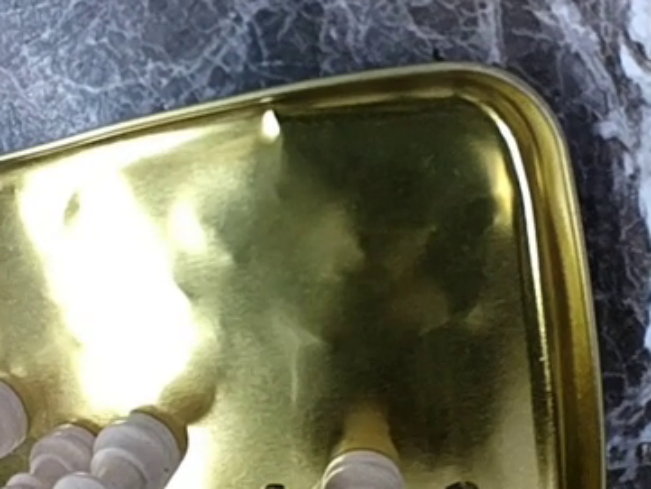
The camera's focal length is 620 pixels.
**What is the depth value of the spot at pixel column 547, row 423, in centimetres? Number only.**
10.4

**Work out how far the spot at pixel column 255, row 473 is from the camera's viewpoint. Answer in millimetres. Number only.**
113

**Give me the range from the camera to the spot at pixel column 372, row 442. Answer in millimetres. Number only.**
109

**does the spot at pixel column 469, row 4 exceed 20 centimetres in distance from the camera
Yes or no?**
No.

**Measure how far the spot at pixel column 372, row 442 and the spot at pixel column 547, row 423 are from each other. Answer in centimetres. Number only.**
3.2

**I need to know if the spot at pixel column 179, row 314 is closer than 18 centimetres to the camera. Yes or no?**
Yes.

